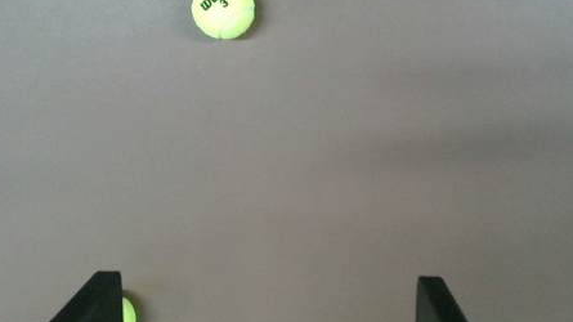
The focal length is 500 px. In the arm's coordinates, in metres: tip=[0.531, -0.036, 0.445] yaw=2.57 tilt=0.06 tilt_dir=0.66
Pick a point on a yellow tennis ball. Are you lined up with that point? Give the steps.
Yellow tennis ball: at (222, 3)
Going straight down, the gripper lands at: (300, 112)
Offset right in the image ≈ -0.080 m
Offset up in the image ≈ 0.128 m
Image right, in the arm's axes = (cos(yaw), sin(yaw)) = (cos(2.57), sin(2.57)) = (-0.841, 0.541)
Image up, in the arm's axes = (-sin(yaw), cos(yaw)) = (-0.541, -0.841)
Move = offset right · image right + offset up · image up = -0.080 · (-0.841, 0.541) + 0.128 · (-0.541, -0.841) = (-0.002, -0.151) m
Goal = tip + move = (0.531, -0.036) + (-0.002, -0.151) = (0.529, -0.187) m
Distance to move = √((-0.002)² + (-0.151)²) = 0.151 m
Lined up (within 0.02 m)? 0.151 ≥ 0.02, so no
